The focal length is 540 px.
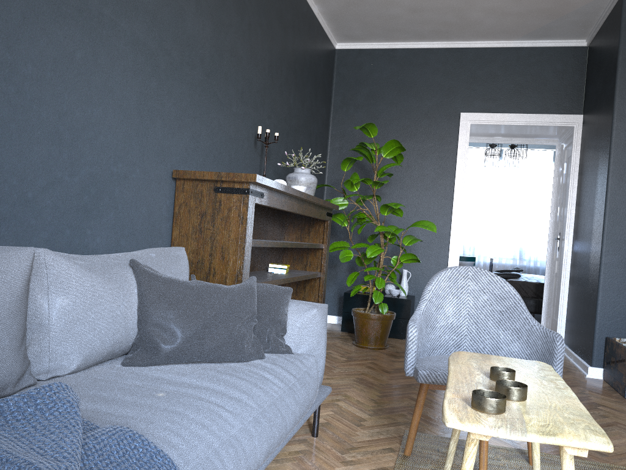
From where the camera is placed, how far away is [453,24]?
5.11 meters

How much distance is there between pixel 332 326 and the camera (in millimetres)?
5588

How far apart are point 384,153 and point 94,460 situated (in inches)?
153

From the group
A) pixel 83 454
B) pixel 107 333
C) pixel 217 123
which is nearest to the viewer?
pixel 83 454

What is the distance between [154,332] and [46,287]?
356 mm

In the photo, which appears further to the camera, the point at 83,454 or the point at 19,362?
the point at 19,362

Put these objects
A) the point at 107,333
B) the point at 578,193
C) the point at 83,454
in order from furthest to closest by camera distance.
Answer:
the point at 578,193 → the point at 107,333 → the point at 83,454

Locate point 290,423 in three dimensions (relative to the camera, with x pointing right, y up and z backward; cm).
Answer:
(-7, -57, -171)

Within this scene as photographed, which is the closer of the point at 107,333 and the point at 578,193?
the point at 107,333

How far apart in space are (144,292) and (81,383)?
1.22 ft

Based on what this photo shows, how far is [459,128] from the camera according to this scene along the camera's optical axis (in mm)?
5523

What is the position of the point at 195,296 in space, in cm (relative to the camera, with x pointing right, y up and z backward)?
(-40, -18, -187)

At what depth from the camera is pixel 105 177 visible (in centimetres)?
225

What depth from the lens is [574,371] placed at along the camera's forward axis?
14.1 ft

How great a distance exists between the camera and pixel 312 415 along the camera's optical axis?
271cm

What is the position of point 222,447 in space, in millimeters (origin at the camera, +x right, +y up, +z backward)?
(-219, -493, -1317)

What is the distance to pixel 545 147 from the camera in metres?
9.76

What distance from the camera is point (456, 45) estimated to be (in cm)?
553

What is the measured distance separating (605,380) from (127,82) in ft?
12.5

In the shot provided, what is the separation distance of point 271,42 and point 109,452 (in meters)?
3.49

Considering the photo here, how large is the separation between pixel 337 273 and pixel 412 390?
2583mm

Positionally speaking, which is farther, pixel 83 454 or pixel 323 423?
pixel 323 423

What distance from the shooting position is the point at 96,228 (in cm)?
222
